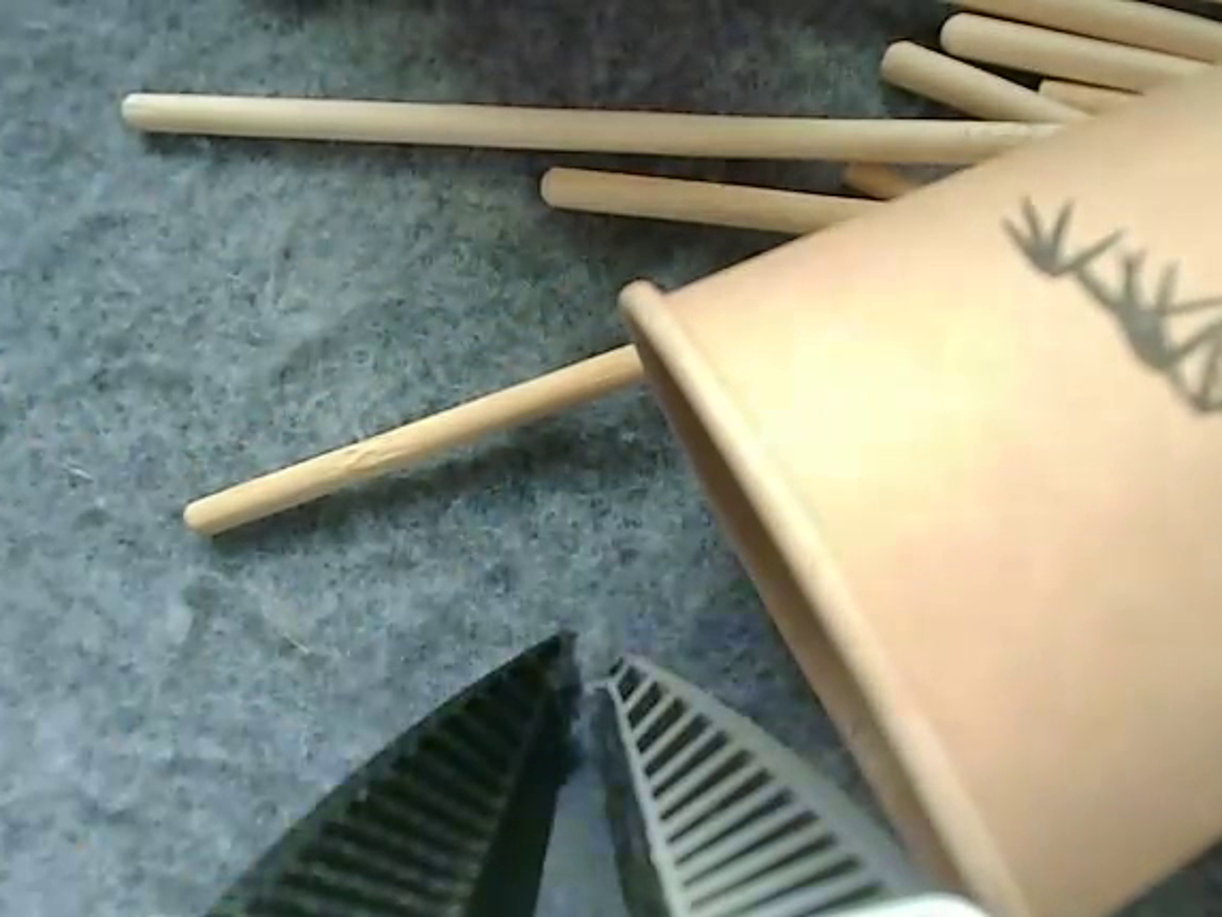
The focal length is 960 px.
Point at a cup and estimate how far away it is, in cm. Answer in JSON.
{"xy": [1007, 536], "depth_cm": 6.4}
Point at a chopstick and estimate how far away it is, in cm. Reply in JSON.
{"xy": [412, 438], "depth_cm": 13.6}
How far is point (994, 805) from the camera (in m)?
0.063
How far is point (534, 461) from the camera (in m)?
0.141
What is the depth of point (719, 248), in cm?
14.1
